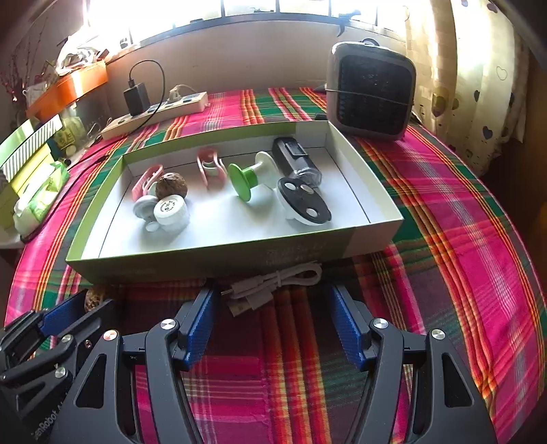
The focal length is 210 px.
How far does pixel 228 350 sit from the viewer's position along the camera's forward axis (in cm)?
10.5

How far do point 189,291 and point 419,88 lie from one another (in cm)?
60.3

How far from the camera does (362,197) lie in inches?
6.38

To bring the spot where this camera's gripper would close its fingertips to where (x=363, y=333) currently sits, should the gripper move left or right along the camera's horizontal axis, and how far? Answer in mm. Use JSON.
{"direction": "right", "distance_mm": 34}

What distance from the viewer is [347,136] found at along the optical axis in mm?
249

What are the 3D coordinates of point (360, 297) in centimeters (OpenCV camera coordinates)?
(5.7, 4.4, 12.1)

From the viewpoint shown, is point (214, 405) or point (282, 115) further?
point (282, 115)

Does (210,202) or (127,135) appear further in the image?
(127,135)

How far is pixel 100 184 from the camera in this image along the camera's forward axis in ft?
0.713

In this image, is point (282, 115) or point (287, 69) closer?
point (282, 115)

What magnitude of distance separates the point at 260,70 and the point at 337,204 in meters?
0.492

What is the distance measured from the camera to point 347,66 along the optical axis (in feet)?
0.592

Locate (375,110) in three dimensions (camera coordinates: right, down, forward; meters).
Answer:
(0.129, -0.149, 0.210)

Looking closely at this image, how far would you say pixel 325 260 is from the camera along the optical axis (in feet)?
0.437

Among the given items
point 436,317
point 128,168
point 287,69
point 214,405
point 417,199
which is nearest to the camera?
point 214,405

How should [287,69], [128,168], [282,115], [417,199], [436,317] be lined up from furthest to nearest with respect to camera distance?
1. [287,69]
2. [282,115]
3. [128,168]
4. [417,199]
5. [436,317]

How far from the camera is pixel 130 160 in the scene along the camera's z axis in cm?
19.4

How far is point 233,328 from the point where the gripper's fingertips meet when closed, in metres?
0.036

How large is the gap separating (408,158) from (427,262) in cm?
15.9

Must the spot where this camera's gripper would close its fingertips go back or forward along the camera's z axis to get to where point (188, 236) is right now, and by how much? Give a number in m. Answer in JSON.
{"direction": "forward", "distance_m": 0.025}

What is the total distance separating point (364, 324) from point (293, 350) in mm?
49

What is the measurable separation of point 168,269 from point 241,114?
0.970 ft

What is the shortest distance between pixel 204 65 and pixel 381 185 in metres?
0.554

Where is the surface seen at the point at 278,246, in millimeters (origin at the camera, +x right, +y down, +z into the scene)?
(3, 9, 112)

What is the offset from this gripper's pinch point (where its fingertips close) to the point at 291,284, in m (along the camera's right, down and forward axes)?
(0.011, -0.002, 0.000)

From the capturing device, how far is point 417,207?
16.8 centimetres

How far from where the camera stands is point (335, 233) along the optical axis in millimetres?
111
